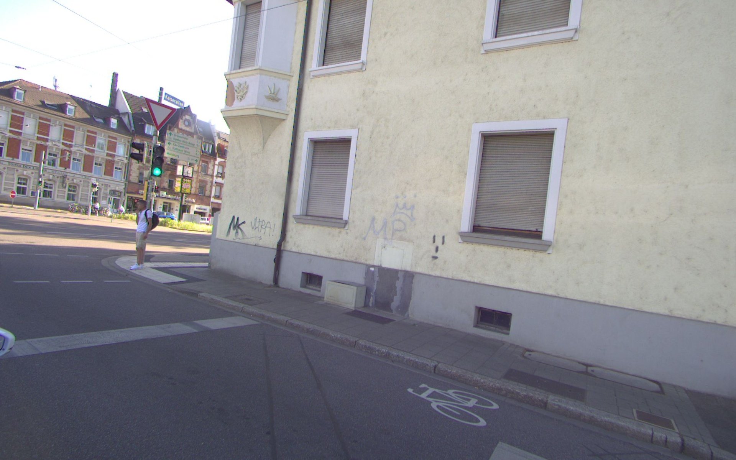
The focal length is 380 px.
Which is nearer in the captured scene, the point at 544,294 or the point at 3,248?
the point at 544,294

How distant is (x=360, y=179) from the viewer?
26.4 feet

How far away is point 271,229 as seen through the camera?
9.32 metres

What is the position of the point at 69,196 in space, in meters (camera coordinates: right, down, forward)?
(-41.53, -5.88, 52.29)

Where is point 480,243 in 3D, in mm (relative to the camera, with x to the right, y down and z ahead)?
(1933, 59, 6600)

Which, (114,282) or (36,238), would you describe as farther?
(36,238)

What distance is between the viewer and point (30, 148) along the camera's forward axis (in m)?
45.3

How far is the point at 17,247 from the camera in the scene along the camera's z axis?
10412 mm

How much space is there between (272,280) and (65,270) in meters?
4.44

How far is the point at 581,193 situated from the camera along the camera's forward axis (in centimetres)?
590

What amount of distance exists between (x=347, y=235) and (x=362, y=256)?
0.58 m

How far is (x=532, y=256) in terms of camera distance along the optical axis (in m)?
6.20

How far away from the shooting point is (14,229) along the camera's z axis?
14796 mm

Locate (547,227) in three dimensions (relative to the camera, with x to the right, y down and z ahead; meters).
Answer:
(2.87, -0.20, 6.12)

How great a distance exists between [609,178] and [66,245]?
15053 mm

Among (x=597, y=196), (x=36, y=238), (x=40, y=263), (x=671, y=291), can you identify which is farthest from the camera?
(x=36, y=238)

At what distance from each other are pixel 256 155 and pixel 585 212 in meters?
7.58

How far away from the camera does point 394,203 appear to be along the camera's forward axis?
759 centimetres

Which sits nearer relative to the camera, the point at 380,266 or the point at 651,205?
the point at 651,205

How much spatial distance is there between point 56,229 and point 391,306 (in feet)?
59.0

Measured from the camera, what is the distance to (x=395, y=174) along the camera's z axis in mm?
7596

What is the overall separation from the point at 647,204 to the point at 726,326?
5.82ft

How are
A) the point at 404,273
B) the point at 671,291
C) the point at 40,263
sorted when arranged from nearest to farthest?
the point at 671,291 < the point at 404,273 < the point at 40,263
